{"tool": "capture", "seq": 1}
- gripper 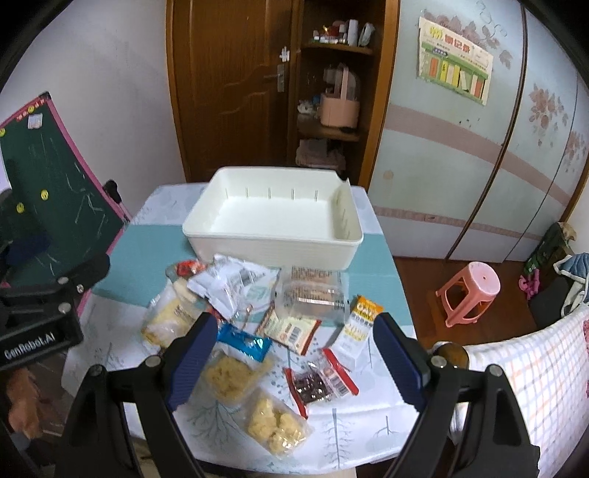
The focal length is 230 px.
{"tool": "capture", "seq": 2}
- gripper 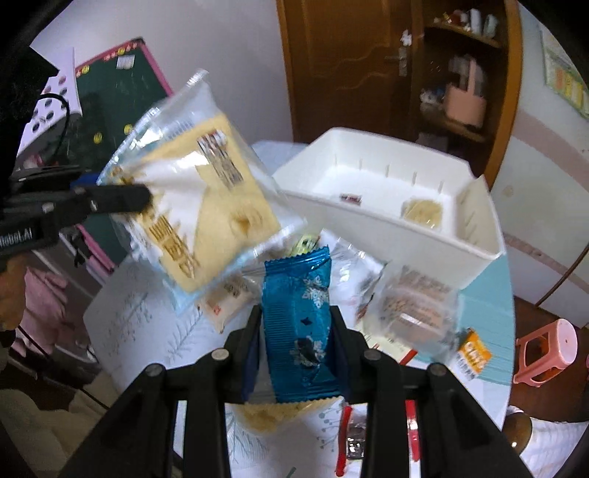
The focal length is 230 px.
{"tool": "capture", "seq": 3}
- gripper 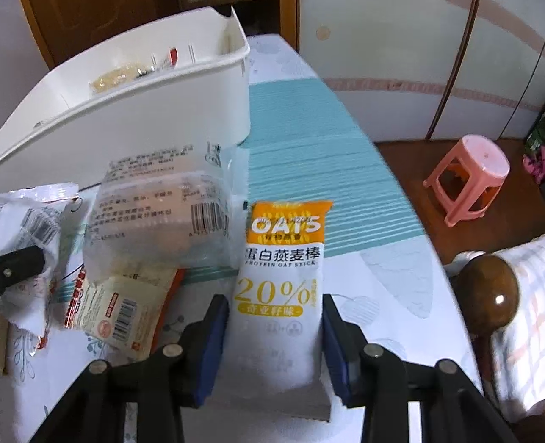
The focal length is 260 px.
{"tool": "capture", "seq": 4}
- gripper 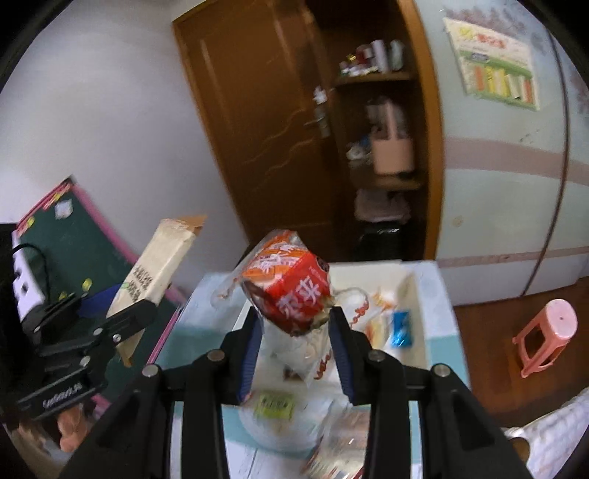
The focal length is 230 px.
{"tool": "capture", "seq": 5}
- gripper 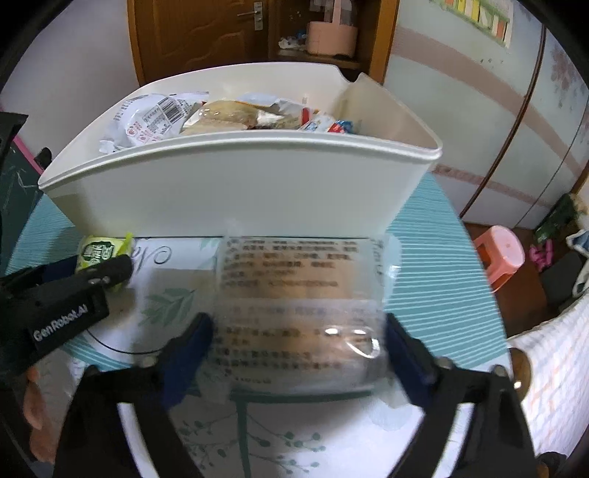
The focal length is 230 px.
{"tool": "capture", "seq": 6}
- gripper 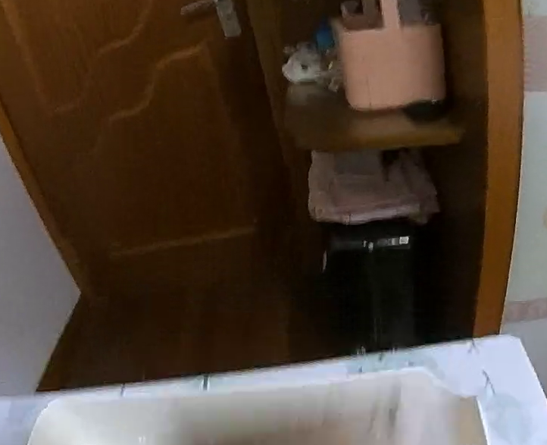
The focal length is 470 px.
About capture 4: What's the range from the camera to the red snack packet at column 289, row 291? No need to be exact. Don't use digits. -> Nine centimetres.
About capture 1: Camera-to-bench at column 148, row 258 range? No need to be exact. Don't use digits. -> Forty-one centimetres.
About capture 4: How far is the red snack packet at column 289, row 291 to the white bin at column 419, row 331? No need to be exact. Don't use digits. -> Twenty-nine centimetres.
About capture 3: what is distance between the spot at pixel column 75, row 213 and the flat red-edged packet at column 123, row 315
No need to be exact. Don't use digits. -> Thirteen centimetres.
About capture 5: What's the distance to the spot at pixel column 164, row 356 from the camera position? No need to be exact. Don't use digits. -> Seven centimetres.
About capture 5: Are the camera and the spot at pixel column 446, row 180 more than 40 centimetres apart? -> Yep.
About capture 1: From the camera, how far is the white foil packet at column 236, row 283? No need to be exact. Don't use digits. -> Thirty-two centimetres.
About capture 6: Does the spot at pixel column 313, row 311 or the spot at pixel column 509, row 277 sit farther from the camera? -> The spot at pixel column 313, row 311.
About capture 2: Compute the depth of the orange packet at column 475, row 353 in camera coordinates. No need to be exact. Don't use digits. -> Seventeen centimetres.
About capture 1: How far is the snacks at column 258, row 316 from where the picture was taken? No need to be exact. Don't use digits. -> Thirty-four centimetres.
